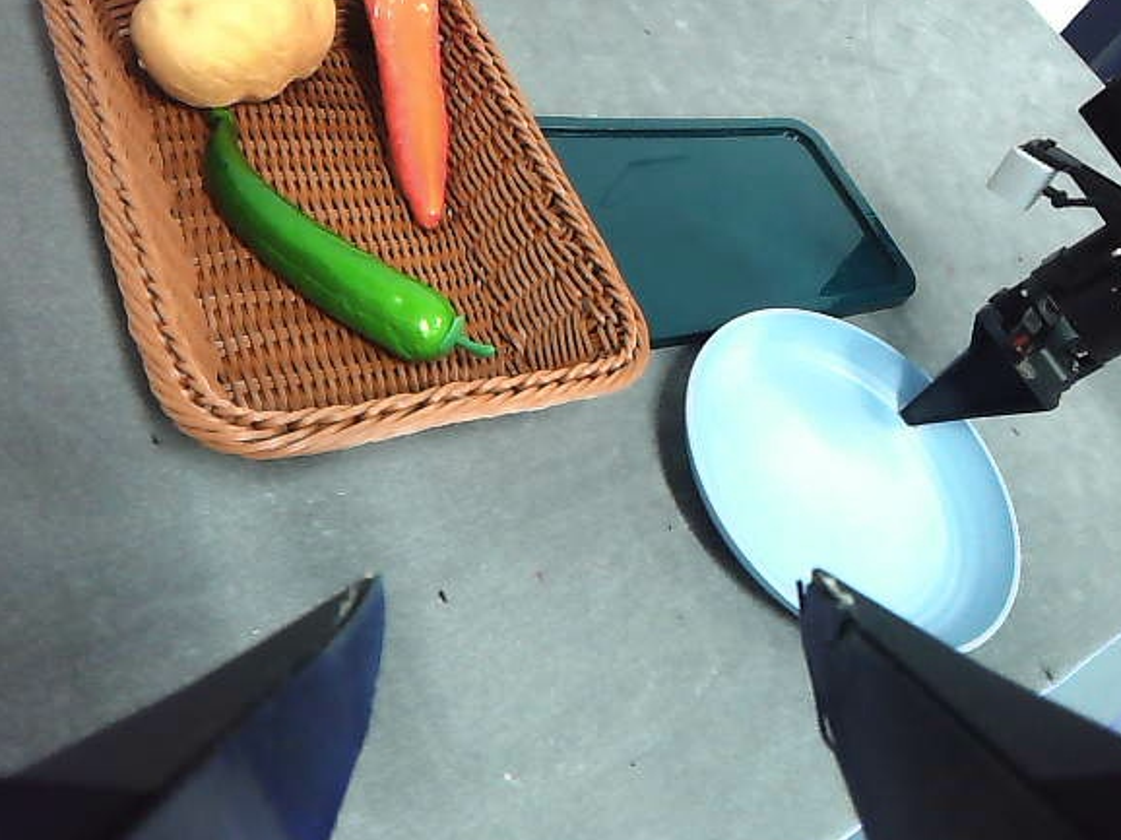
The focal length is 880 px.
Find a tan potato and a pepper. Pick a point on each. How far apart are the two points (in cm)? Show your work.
Tan potato: at (233, 26), depth ≈ 38.0 cm
Pepper: at (320, 247), depth ≈ 35.8 cm
Difference across the image ≈ 10.8 cm
Depth difference = 38.0 − 35.8 = 2.2 cm
Straight-line distance = √(difference across the image² + depth difference²) = √(10.8² + 2.2²) = 11.0 cm
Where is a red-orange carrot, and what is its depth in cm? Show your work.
Position in the image: (412, 84)
Edge pixels: (383, 94), (443, 90)
Size in the image = √((443 − 383)² + (94 − 90)²) = 60 px
Actual size ≈ 2.9 cm
Distance = focal length × actual size ÷ size in the image = 880 × 2.9 ÷ 60 = 42.5 cm
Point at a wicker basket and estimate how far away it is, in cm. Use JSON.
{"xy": [576, 284], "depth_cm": 39.7}
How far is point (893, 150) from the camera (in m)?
0.664
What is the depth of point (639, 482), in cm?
40.5
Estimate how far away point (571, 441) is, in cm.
40.1
